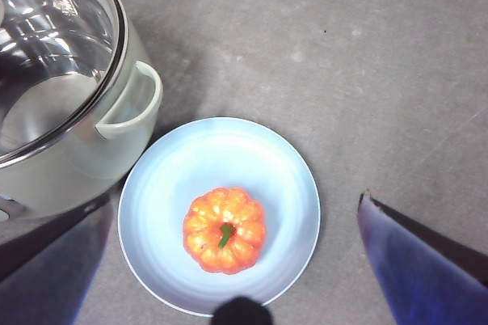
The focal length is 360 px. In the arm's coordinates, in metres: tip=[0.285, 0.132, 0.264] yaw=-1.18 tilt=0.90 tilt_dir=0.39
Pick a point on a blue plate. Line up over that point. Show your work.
Blue plate: at (173, 174)
Spot straight below the gripper: (233, 291)
Error right in the image ≈ -0.066 m
Error up in the image ≈ 0.117 m
Image right, in the arm's axes = (cos(yaw), sin(yaw)) = (cos(-1.18), sin(-1.18)) = (0.381, -0.925)
Image up, in the arm's axes = (-sin(yaw), cos(yaw)) = (0.925, 0.381)
Move = error right * image right + error up * image up = -0.066 * (0.381, -0.925) + 0.117 * (0.925, 0.381) = (0.083, 0.106) m
Goal = tip + move = (0.285, 0.132) + (0.083, 0.106) = (0.368, 0.238) m
Length of the move = sqrt(0.083^2 + 0.106^2) = 0.135 m
Already lined up (within 0.02 m)? 0.135 >= 0.02, so no
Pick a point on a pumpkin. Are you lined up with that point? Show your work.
Pumpkin: at (224, 230)
Spot straight below the gripper: (233, 291)
Error right in the image ≈ -0.008 m
Error up in the image ≈ 0.042 m
Image right, in the arm's axes = (cos(yaw), sin(yaw)) = (cos(-1.18), sin(-1.18)) = (0.381, -0.925)
Image up, in the arm's axes = (-sin(yaw), cos(yaw)) = (0.925, 0.381)
Move = error right * image right + error up * image up = -0.008 * (0.381, -0.925) + 0.042 * (0.925, 0.381) = (0.036, 0.023) m
Goal = tip + move = (0.285, 0.132) + (0.036, 0.023) = (0.321, 0.155) m
Length of the move = sqrt(0.036^2 + 0.023^2) = 0.043 m
Lined up (within 0.02 m)? 0.043 >= 0.02, so no
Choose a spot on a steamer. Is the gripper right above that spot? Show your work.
Steamer: at (93, 158)
Spot straight below the gripper: (233, 291)
Error right in the image ≈ -0.123 m
Error up in the image ≈ 0.096 m
Image right, in the arm's axes = (cos(yaw), sin(yaw)) = (cos(-1.18), sin(-1.18)) = (0.381, -0.925)
Image up, in the arm's axes = (-sin(yaw), cos(yaw)) = (0.925, 0.381)
Move = error right * image right + error up * image up = -0.123 * (0.381, -0.925) + 0.096 * (0.925, 0.381) = (0.042, 0.150) m
Goal = tip + move = (0.285, 0.132) + (0.042, 0.150) = (0.327, 0.282) m
Length of the move = sqrt(0.042^2 + 0.150^2) = 0.156 m
Lined up (within 0.02 m)? 0.156 >= 0.02, so no
